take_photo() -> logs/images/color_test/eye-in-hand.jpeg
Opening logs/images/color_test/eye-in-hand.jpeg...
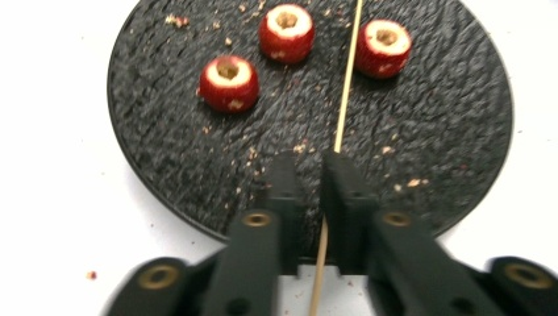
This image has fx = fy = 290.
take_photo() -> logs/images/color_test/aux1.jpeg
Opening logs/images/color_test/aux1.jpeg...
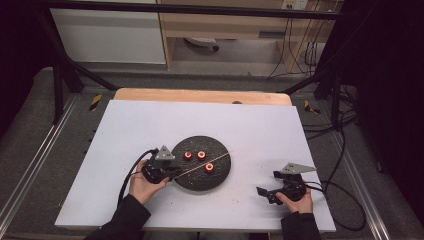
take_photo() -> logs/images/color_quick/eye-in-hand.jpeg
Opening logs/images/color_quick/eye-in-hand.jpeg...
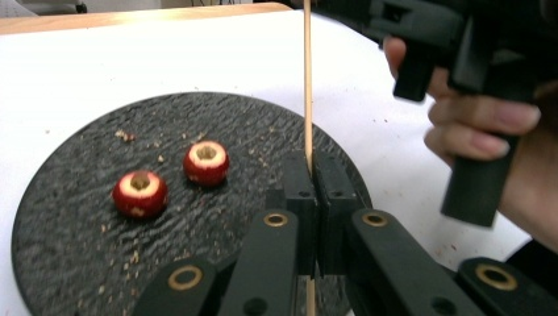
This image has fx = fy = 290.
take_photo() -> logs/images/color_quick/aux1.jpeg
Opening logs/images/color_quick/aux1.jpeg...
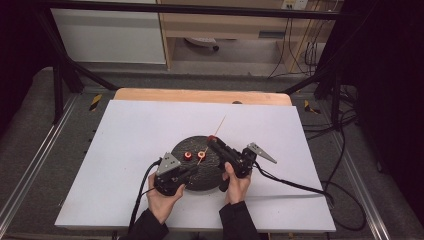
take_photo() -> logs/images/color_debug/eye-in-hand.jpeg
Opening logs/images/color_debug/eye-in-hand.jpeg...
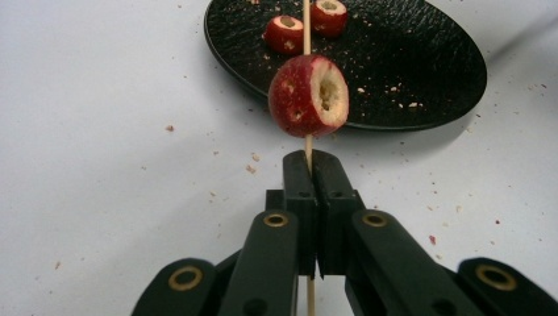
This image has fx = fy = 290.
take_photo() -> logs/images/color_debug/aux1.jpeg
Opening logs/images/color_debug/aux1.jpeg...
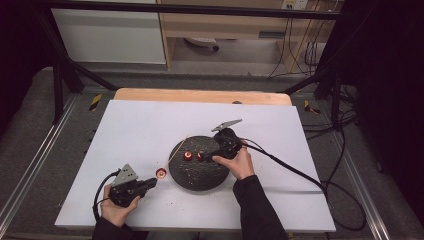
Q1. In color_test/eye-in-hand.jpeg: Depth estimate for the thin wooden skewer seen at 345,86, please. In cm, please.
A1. 15.6

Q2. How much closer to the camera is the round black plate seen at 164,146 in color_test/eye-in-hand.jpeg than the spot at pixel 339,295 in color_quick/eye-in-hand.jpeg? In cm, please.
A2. 2.1

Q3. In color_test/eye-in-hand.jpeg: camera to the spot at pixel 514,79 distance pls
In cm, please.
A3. 18.1

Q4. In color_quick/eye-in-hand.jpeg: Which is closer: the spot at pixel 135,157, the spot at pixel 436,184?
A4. spot at pixel 135,157

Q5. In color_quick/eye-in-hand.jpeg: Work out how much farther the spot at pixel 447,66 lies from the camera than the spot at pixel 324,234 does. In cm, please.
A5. 7.4

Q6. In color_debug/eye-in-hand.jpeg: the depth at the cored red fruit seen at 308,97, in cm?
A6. 8.2

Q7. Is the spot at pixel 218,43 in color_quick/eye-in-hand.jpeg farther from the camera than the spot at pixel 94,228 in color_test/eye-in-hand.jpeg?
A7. Yep.

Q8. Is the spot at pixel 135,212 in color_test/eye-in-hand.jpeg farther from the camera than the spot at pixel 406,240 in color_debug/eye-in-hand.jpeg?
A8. Yep.

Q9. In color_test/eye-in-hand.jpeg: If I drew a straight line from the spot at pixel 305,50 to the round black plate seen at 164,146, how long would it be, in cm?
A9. 9.2

